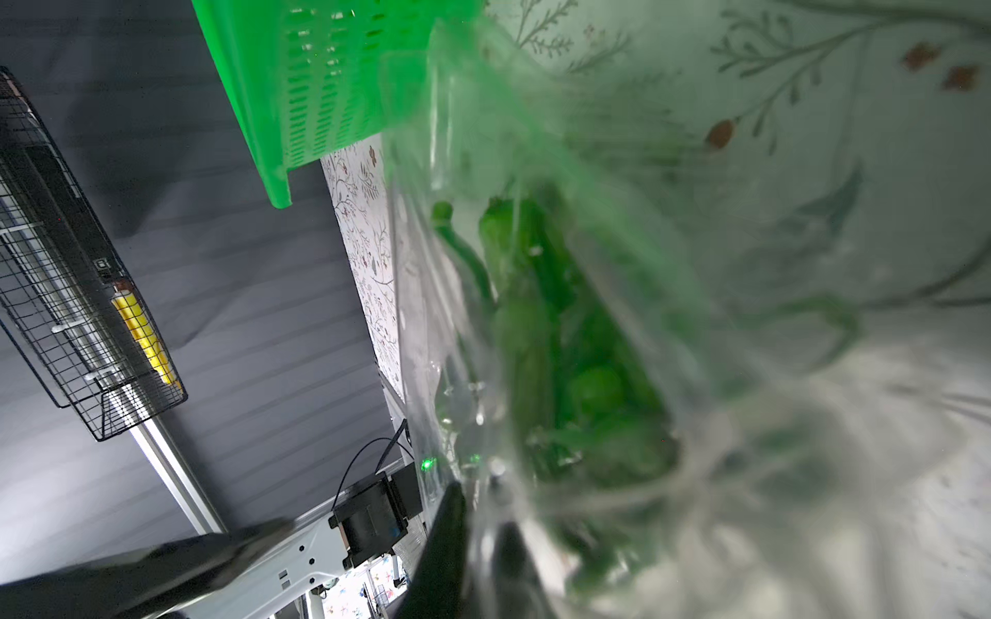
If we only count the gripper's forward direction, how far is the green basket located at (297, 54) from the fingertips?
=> ~6.5cm.
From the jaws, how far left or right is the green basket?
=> 5.8cm to the left.
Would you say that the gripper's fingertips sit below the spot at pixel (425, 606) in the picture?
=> No.
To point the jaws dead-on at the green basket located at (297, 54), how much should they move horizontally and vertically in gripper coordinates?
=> 5.8cm to the left, 10.4cm up.
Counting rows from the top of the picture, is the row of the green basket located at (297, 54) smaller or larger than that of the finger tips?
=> Smaller.
